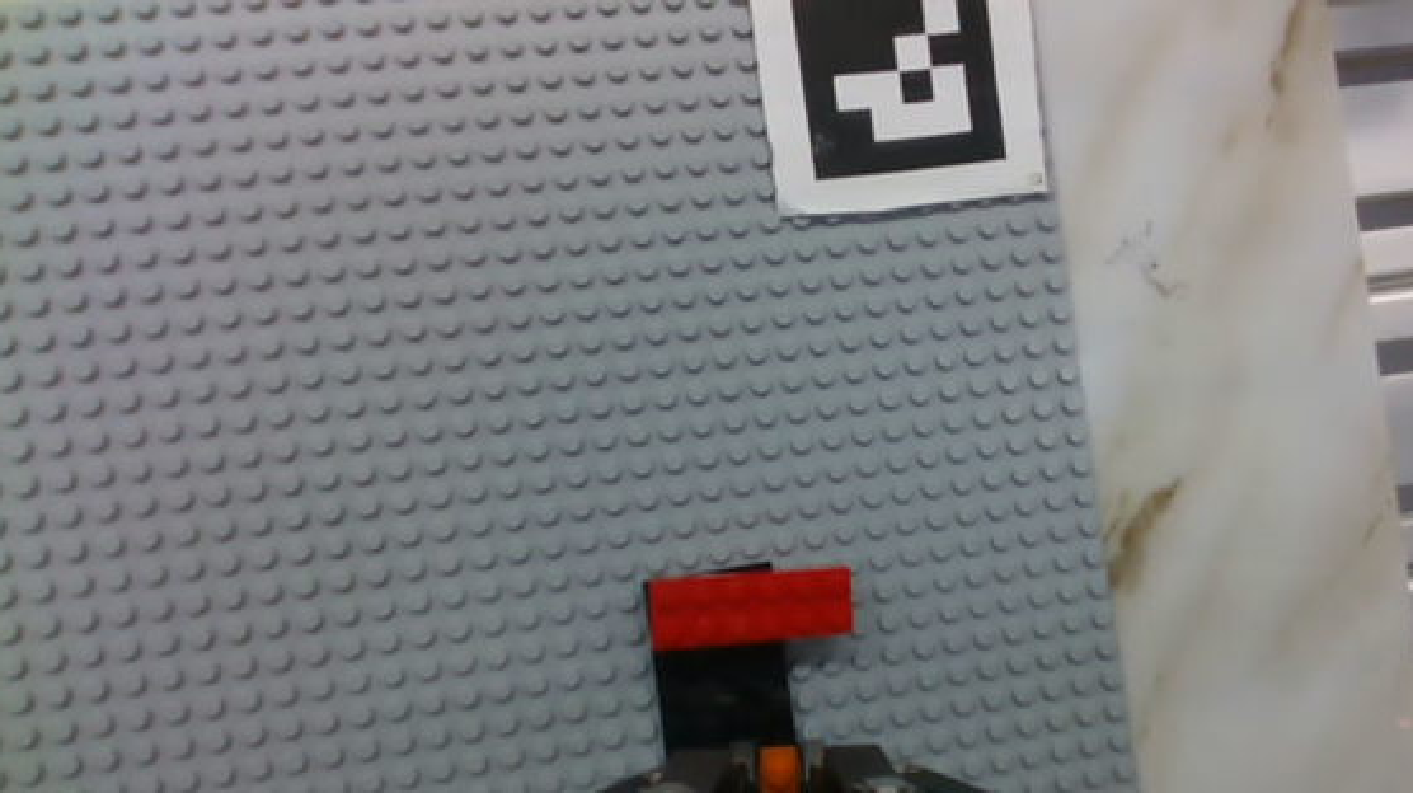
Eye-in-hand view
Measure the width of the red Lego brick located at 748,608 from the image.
Approx. 1.6 centimetres.
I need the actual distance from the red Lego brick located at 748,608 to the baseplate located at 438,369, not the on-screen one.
Approx. 9.3 centimetres.
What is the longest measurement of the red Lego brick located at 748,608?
Approx. 4.8 centimetres.
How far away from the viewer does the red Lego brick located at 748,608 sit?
Approx. 27.1 centimetres.
